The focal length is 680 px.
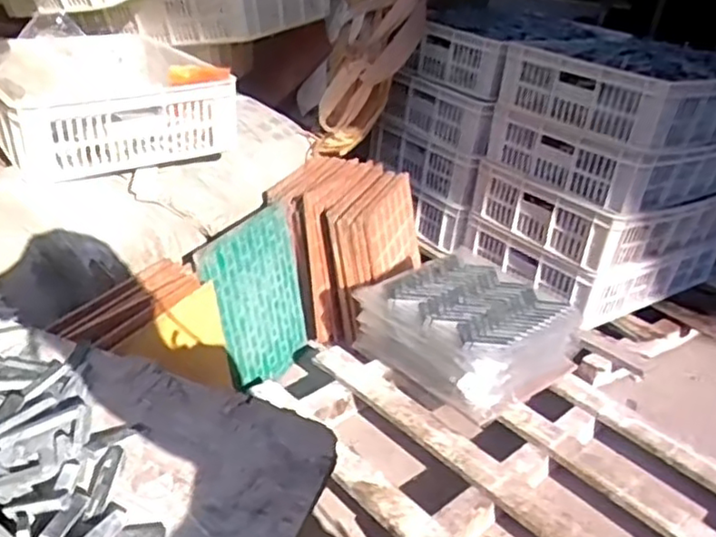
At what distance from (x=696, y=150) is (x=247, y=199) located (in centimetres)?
90.7

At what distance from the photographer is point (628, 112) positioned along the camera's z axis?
52.30 inches

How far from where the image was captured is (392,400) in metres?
1.221

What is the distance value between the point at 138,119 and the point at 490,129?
882 millimetres

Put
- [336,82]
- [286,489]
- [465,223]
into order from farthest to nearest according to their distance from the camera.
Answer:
[465,223] → [336,82] → [286,489]

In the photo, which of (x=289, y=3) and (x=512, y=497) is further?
(x=289, y=3)

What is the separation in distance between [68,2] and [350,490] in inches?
42.46

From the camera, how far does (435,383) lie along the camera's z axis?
4.059ft

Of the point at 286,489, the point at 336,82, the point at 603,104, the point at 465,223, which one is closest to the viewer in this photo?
the point at 286,489

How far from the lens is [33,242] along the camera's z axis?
960mm

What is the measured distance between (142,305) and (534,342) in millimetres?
675

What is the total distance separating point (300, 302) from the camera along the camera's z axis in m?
1.398

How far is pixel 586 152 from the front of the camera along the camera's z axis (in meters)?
1.457

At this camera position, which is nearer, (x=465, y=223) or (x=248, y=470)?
(x=248, y=470)

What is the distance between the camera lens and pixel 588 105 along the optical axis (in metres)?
1.407

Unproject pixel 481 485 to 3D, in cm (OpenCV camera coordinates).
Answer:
(19.3, 34.0, 107.6)

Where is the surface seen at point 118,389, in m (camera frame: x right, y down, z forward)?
(-0.217, 0.110, 0.616)

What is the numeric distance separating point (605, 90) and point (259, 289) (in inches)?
30.62

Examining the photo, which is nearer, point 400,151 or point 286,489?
point 286,489

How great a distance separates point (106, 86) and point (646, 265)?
4.092 feet

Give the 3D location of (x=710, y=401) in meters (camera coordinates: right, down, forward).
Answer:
(0.740, 0.280, 1.456)

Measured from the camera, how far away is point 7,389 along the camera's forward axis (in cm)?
58.5

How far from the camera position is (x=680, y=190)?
1.465 m
